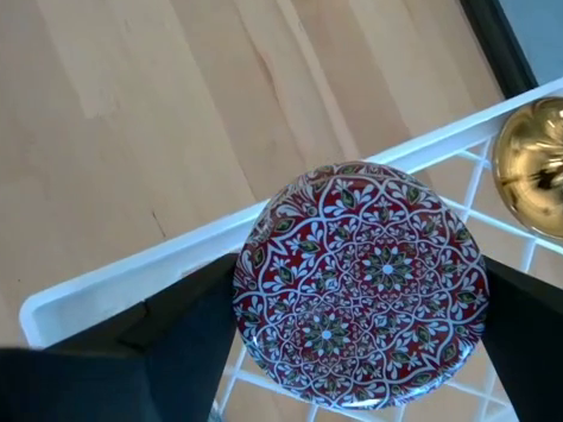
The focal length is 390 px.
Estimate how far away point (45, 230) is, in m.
0.279
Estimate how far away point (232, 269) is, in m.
0.094
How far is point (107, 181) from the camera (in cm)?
28.8
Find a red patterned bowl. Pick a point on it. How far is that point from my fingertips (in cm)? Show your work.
Where the fingertips would meet: pixel (360, 272), depth ~ 10.9 cm
Red patterned bowl: pixel (362, 283), depth ~ 8.8 cm
Ahead = object depth - fingertip depth = 8.8 - 10.9 = -2.1 cm
Right of the fingertips ~ -0.1 cm
Down from the fingertips ~ -0.1 cm
Straight-line distance = sqrt(ahead**2 + right**2 + down**2) = sqrt((-2.1)**2 + (-0.1)**2 + (-0.1)**2) = 2.1 cm
